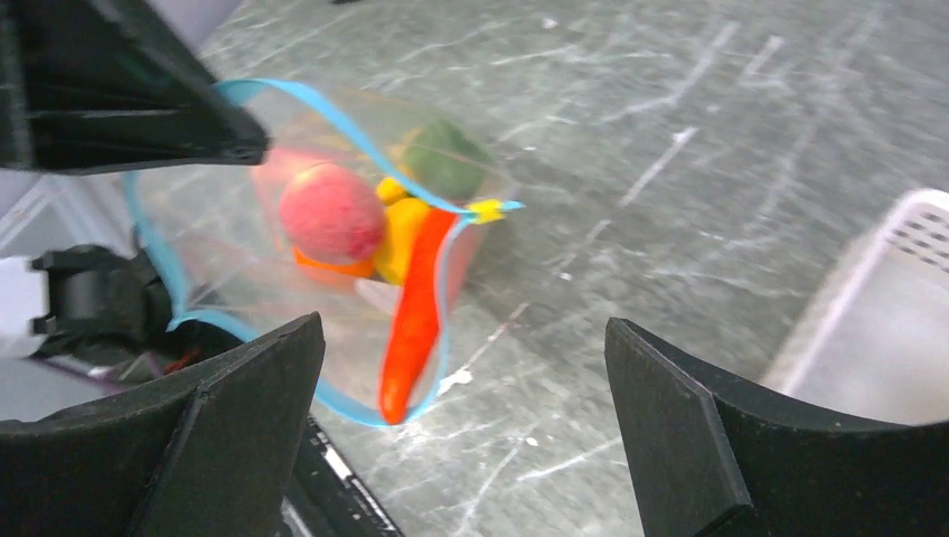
<question>How far must the end effector move forward until its tips are level with the white basket at (861,364)?</question>
<answer>9.7 cm</answer>
<question>how far left or right do the fingers have to go to be in line with the white basket at (861,364)</question>
<answer>29.1 cm right</answer>
